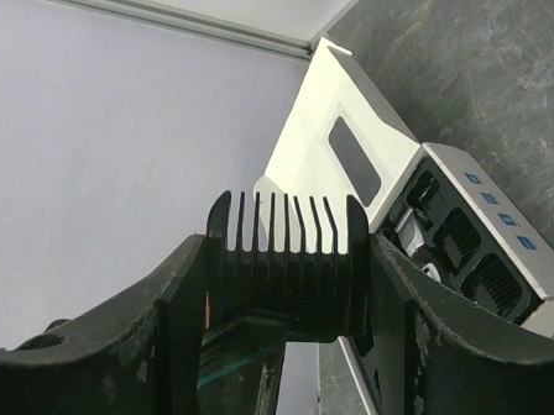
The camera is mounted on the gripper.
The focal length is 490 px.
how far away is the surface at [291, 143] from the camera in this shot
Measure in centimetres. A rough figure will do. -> ~76 cm.
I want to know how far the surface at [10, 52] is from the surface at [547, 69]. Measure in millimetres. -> ~745 mm.
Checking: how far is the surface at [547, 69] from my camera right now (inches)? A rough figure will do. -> ~17 in.
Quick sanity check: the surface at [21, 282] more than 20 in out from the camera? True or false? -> True.
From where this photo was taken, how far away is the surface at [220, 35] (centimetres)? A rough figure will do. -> ~88 cm.
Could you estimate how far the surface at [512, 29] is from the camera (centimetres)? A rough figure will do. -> ~48 cm.
